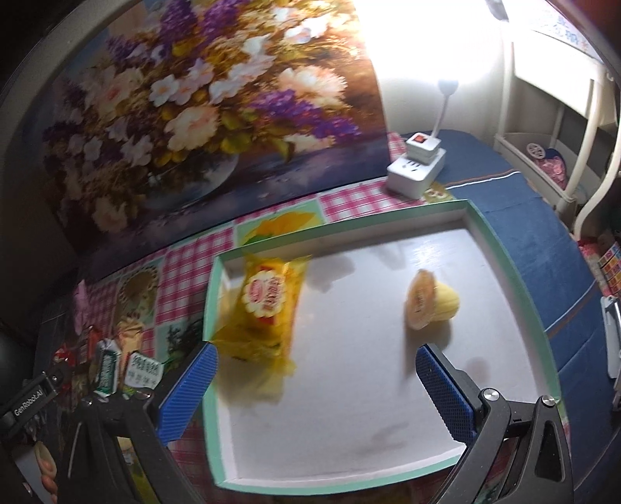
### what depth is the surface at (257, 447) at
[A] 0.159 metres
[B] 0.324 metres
[A] 0.159 metres

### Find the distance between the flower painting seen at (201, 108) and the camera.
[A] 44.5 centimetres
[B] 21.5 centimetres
[B] 21.5 centimetres

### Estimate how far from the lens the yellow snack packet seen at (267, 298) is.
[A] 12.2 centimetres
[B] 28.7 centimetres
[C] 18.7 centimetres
[C] 18.7 centimetres

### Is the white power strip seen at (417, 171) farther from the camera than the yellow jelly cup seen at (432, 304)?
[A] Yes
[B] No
[A] Yes

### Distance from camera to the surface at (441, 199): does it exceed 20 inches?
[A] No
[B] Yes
[A] No

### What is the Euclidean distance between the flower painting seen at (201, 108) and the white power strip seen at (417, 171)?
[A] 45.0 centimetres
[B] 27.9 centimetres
[B] 27.9 centimetres

